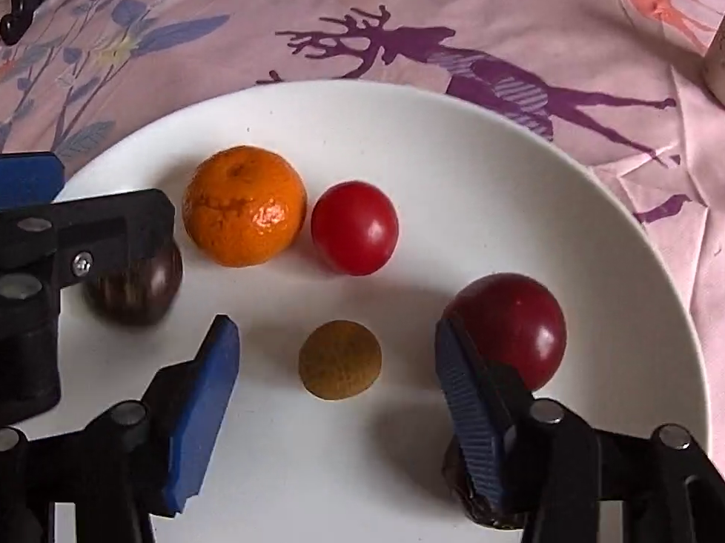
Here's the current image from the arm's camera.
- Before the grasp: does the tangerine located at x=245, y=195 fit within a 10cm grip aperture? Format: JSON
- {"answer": true}
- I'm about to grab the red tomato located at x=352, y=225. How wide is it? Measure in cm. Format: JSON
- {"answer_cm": 3.0}
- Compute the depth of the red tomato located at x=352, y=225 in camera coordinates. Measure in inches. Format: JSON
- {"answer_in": 5.9}
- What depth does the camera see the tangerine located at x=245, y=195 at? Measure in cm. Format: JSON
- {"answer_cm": 14.9}
